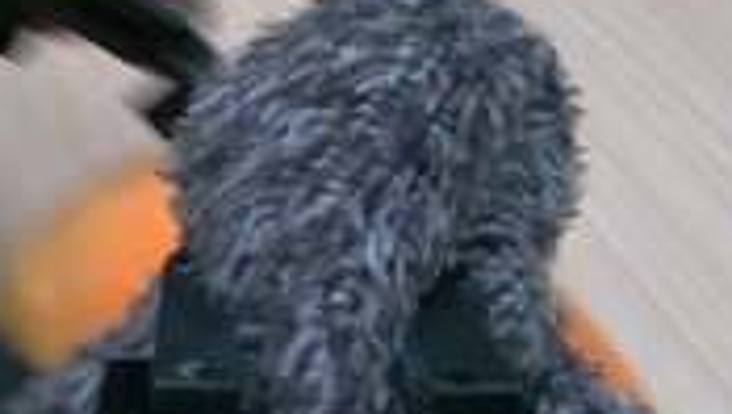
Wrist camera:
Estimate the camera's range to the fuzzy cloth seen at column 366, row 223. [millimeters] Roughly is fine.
around 83 millimeters

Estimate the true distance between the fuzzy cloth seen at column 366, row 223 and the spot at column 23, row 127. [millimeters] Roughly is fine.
around 234 millimeters

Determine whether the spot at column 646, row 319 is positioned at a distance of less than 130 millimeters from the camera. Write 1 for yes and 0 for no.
0

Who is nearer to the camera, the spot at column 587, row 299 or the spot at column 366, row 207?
the spot at column 366, row 207

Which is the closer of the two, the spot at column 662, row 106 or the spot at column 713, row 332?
the spot at column 713, row 332

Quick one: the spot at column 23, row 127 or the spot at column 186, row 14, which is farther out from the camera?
the spot at column 23, row 127

